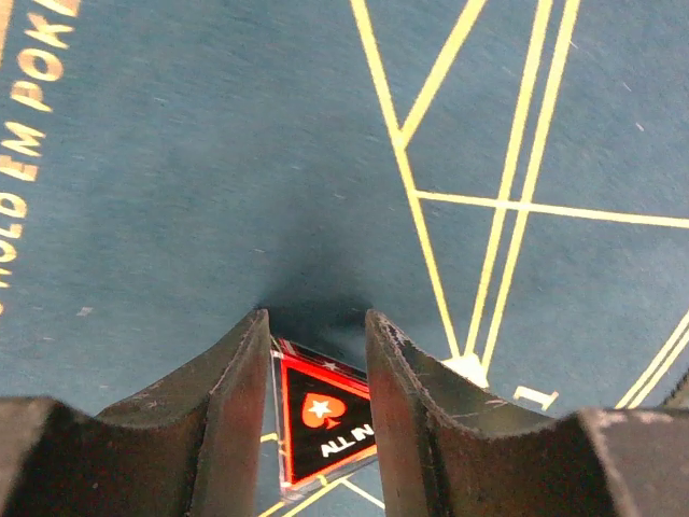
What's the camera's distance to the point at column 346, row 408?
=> 14.5 cm
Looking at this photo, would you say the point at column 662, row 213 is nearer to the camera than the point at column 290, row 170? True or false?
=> false
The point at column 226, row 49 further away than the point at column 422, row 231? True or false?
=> false
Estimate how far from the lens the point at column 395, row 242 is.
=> 14.3 cm
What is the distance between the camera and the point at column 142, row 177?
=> 12.5 cm
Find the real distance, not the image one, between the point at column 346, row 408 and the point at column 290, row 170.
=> 7.4 cm
